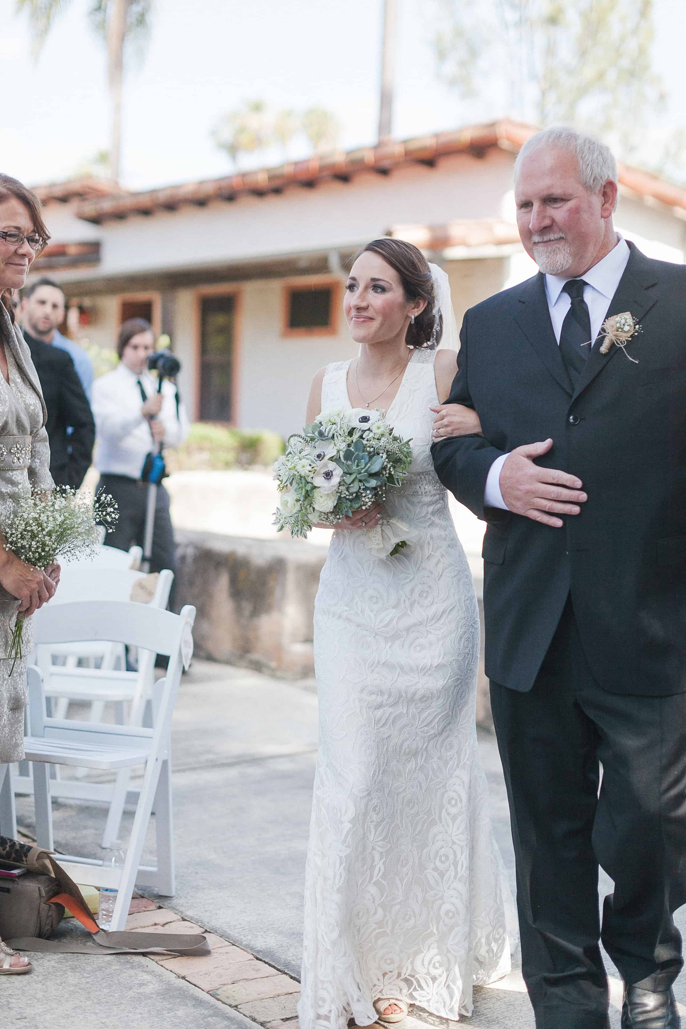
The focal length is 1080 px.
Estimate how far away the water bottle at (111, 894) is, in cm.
362.5
